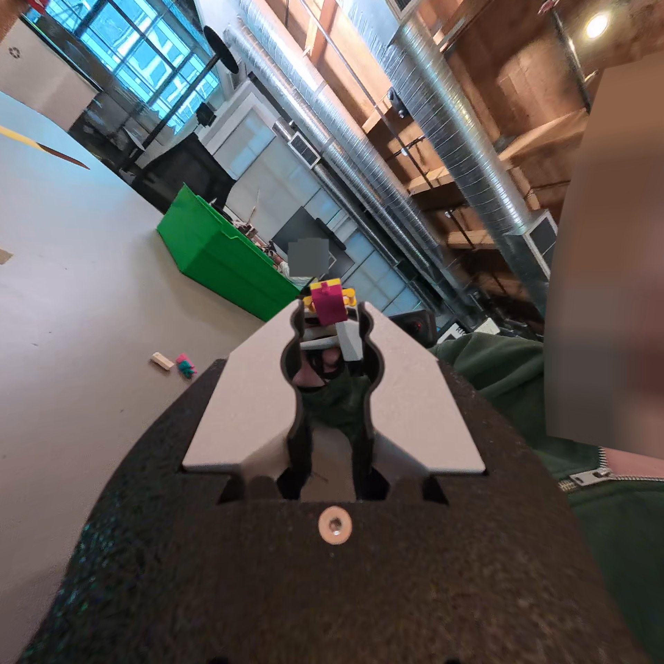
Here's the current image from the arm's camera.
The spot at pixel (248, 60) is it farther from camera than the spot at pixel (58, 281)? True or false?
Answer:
True
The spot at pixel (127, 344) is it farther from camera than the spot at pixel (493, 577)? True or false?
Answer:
True
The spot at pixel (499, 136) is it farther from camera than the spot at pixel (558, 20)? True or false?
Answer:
True
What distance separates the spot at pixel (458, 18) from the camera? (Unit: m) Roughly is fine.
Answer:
2.2 metres
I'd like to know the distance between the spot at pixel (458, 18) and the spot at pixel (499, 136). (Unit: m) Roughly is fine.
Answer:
1.3 metres
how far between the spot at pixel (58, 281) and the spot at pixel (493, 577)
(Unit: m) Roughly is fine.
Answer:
0.3 metres
